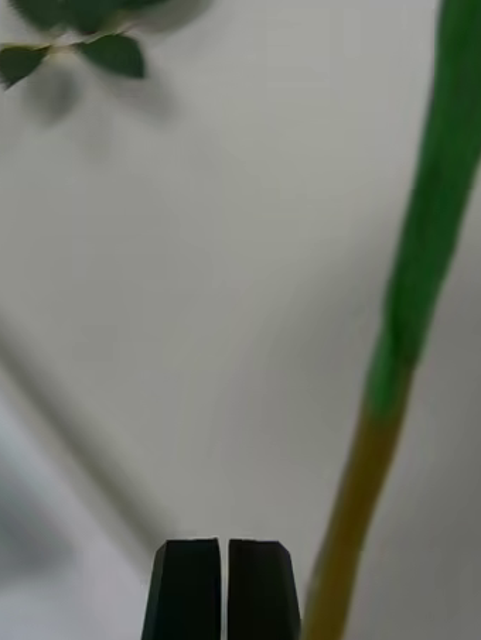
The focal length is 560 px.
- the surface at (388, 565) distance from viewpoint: 272 mm.
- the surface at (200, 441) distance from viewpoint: 270 mm.
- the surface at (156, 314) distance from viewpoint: 278 mm.
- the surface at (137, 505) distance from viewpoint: 262 mm.
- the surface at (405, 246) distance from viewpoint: 300 mm.
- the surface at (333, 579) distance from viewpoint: 269 mm.
